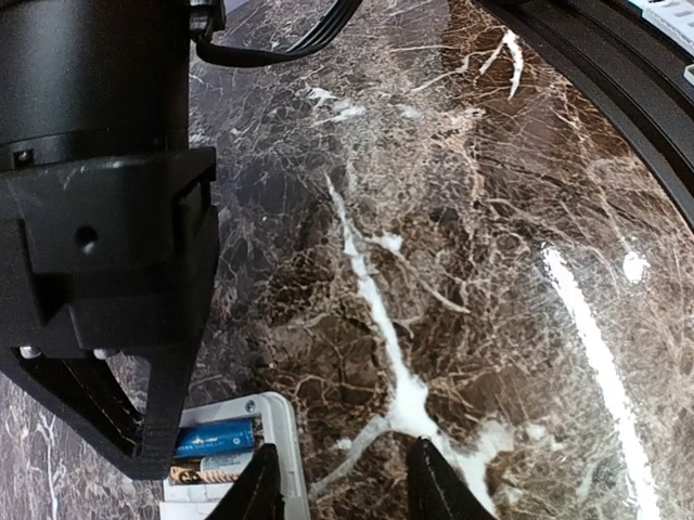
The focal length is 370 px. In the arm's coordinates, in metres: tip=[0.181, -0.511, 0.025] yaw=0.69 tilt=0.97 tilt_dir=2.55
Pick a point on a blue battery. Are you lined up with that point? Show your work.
Blue battery: at (232, 436)
Going straight down, the gripper lands at: (361, 456)
Offset right in the picture ≈ -0.043 m
Offset up in the picture ≈ 0.006 m
Picture right, in the arm's axes = (cos(yaw), sin(yaw)) = (cos(0.69), sin(0.69)) = (0.771, 0.637)
Picture up, in the arm's axes = (-sin(yaw), cos(yaw)) = (-0.637, 0.771)
Move = offset right * picture right + offset up * picture up = -0.043 * (0.771, 0.637) + 0.006 * (-0.637, 0.771) = (-0.037, -0.023) m
Target = tip + move = (0.181, -0.511) + (-0.037, -0.023) = (0.144, -0.534) m
Distance to move = sqrt((-0.037)^2 + (-0.023)^2) = 0.044 m
Lined up (within 0.02 m)? 0.044 >= 0.02, so no
